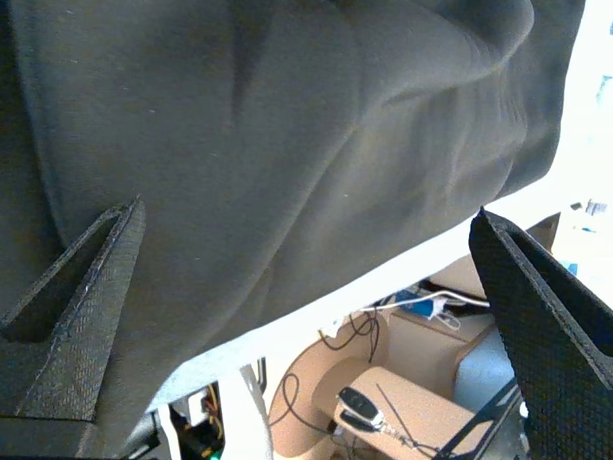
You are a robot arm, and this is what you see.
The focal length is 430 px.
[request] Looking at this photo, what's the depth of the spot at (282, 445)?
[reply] Roughly 1.151 m
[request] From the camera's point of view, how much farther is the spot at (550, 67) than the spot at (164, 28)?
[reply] Roughly 0.287 m
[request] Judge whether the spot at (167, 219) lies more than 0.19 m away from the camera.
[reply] No
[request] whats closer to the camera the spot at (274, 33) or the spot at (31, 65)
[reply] The spot at (31, 65)
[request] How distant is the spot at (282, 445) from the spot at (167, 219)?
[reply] Roughly 1.158 m
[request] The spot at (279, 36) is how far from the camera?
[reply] Roughly 0.151 m
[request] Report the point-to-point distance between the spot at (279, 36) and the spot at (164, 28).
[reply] Roughly 0.040 m
